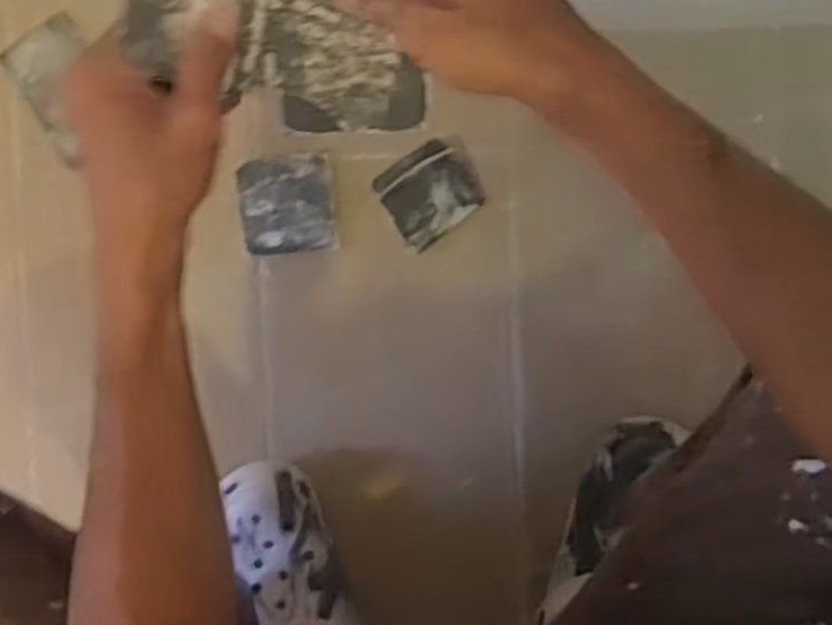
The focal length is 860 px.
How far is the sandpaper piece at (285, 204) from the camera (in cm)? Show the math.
Endpoints: (285, 154), (285, 254)
True size ~ 8.0 cm
Size in pixels = 254 - 154 = 100 px
Distance = focal length * true size / size in pixels = 860 * 8.0 / 100 = 68.8 cm
